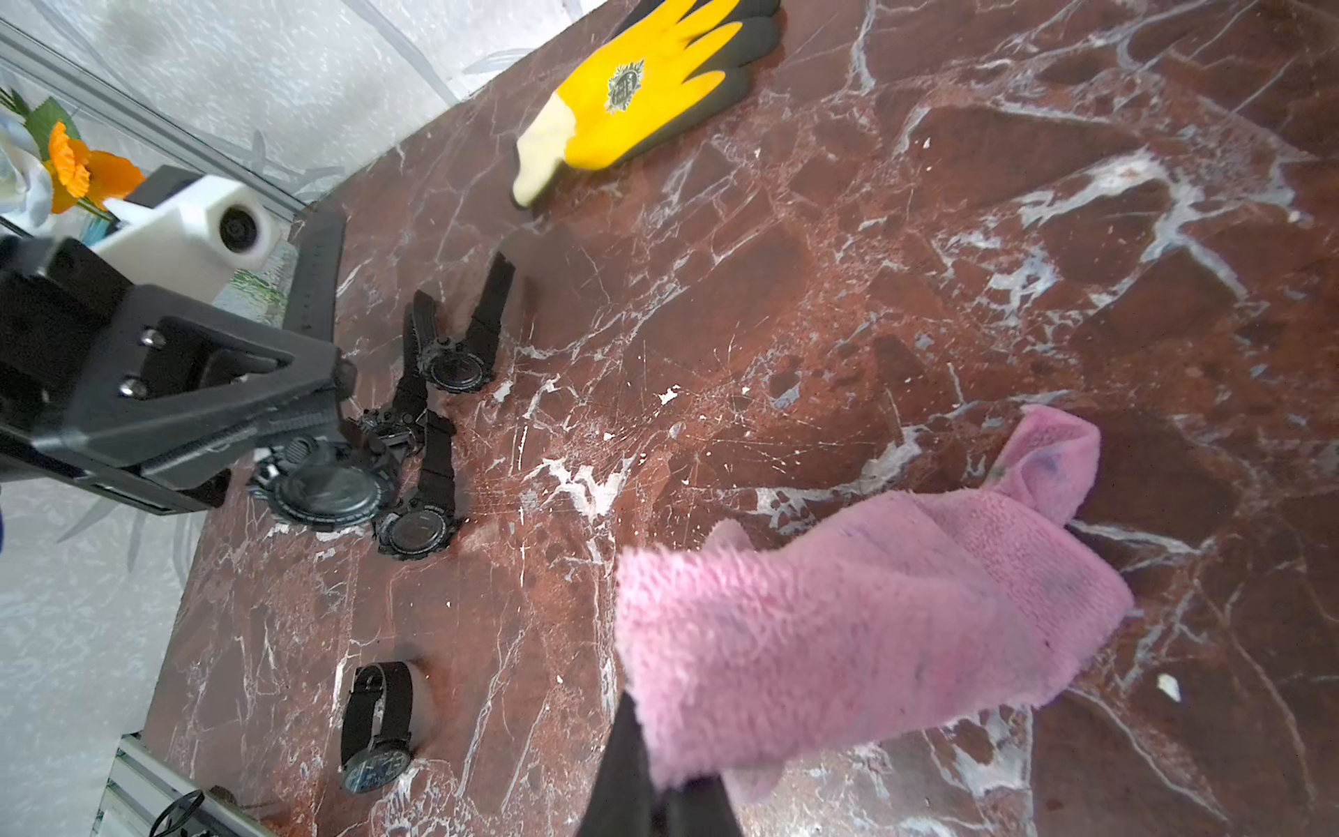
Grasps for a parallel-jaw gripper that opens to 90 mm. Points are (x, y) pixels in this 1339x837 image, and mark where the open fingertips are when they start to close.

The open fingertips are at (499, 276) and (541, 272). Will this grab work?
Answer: No

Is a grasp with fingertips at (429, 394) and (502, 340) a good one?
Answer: Yes

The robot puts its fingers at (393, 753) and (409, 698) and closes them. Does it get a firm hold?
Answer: No

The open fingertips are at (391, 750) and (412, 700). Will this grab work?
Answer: No

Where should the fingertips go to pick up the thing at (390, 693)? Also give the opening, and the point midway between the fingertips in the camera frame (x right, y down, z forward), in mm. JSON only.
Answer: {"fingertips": [[385, 644], [411, 776]], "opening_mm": 89, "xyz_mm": [-184, 190, 337]}

